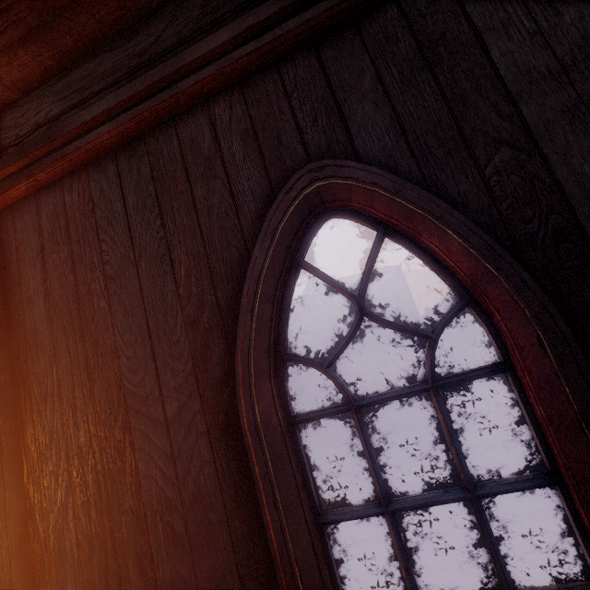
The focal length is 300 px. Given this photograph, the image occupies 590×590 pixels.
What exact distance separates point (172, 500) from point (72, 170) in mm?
1853

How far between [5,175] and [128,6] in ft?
3.94

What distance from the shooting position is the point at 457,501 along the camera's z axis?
103cm

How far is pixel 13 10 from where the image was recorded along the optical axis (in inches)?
54.5

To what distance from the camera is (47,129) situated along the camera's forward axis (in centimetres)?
171

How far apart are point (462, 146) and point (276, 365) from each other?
117cm

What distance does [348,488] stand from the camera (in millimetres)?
6375

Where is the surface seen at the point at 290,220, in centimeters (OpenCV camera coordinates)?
(-2, -31, 125)

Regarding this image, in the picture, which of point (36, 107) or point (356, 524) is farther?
point (356, 524)

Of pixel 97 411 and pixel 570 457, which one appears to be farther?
pixel 97 411

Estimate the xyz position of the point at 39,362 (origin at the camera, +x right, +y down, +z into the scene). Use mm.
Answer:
(-1396, 370, 1609)

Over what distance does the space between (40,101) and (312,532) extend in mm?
2663

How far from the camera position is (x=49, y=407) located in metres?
1.55

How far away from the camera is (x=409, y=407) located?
8547mm

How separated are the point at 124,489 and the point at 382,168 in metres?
1.86

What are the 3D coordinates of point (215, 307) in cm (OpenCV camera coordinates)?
(-37, 6, 137)

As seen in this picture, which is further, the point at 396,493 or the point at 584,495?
the point at 396,493

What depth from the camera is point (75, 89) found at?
5.55 ft

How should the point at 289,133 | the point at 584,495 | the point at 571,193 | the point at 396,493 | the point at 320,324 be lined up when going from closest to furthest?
the point at 584,495
the point at 571,193
the point at 289,133
the point at 396,493
the point at 320,324

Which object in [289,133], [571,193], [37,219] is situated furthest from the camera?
[37,219]

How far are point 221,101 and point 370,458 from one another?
5.84ft

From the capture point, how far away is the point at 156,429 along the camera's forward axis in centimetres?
137

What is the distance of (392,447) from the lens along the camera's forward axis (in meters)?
8.27
